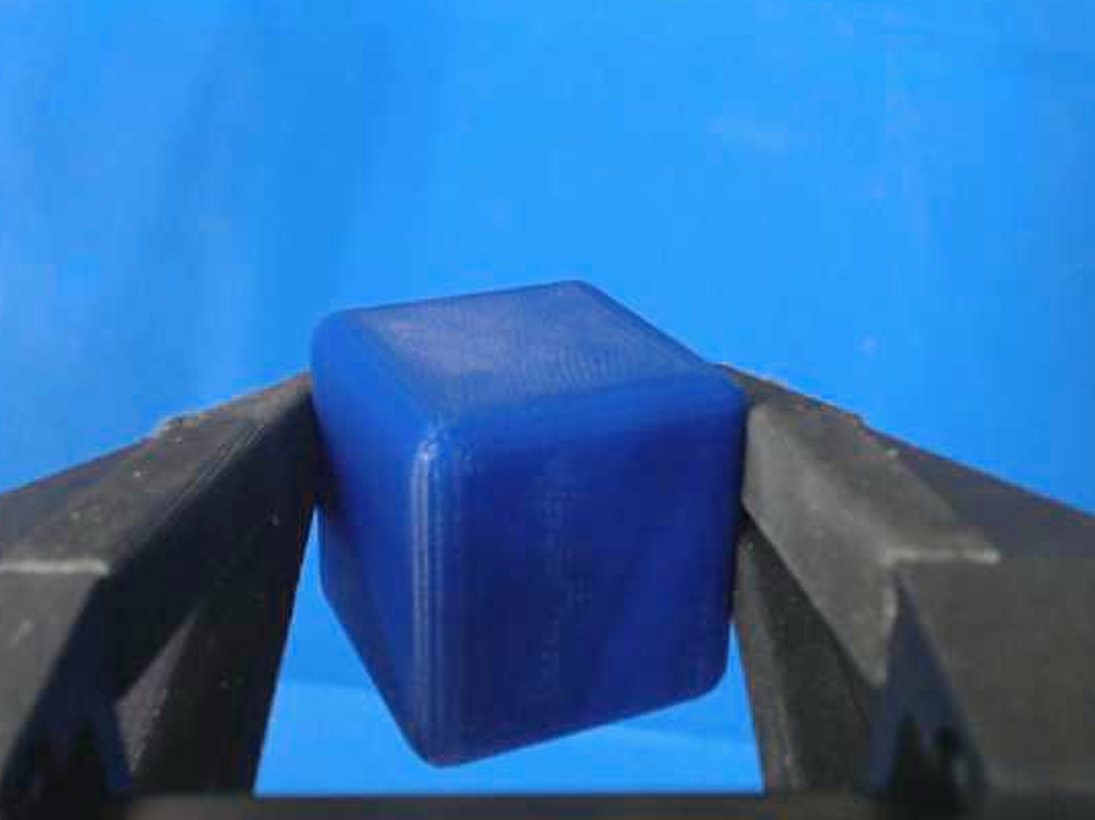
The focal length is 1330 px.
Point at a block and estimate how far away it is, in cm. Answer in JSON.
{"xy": [522, 516], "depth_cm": 12.4}
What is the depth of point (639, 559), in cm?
13.2
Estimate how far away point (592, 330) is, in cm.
14.2
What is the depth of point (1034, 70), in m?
0.498
